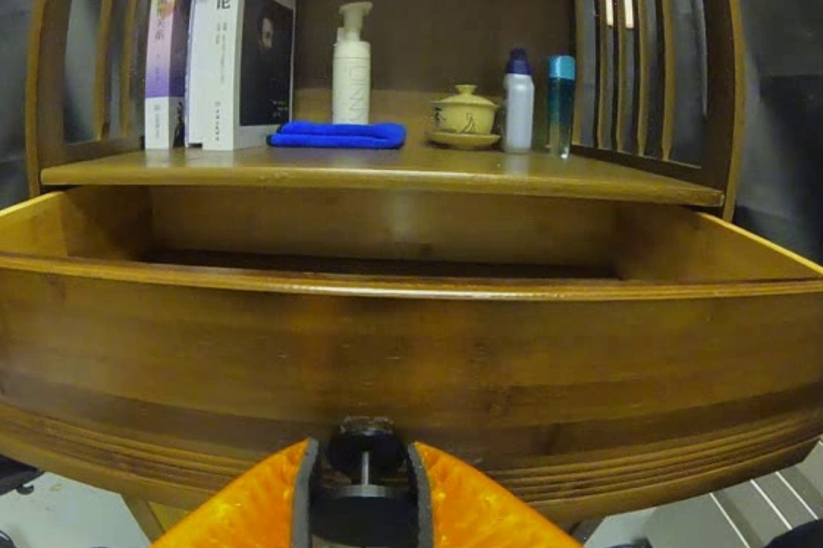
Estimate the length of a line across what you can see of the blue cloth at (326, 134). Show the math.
Actual span ≈ 14.0 cm
Edge pixels: (273, 134), (405, 136)
Span in the image = sqrt((405 - 273)^2 + (136 - 134)^2) = 132 px
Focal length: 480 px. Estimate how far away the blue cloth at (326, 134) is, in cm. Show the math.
Distance from the camera = focal length * actual span / span in the image = 480 * 14.0 / 132 = 50.9 cm
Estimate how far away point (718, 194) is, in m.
0.29
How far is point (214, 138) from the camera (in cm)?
44.0
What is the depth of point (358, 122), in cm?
53.2
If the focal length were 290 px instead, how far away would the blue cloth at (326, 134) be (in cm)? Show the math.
Distance from the camera = focal length * actual span / span in the image = 290 * 14.0 / 132 = 30.8 cm
